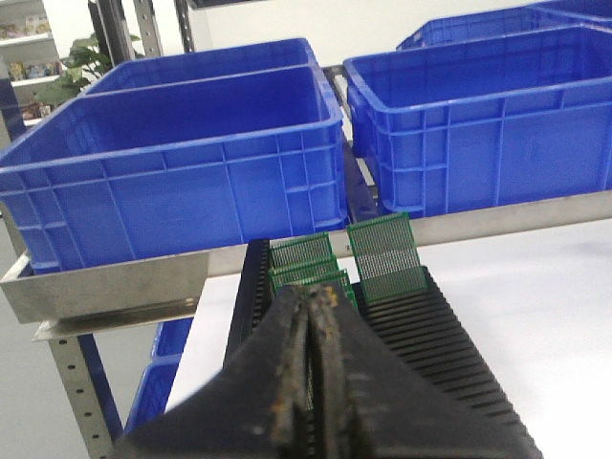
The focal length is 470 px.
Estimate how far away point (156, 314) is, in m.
0.641
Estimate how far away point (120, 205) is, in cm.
56.8
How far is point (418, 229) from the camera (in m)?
0.601
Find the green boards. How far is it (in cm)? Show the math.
Location: (388, 257)
Opposite edges: (376, 218), (396, 295)
Apparent size = sqrt((396 - 376)^2 + (295 - 218)^2) = 80 px
Real size: about 7.5 cm
Depth = focal length * real size / apparent size = 470 * 7.5 / 80 = 44.1 cm
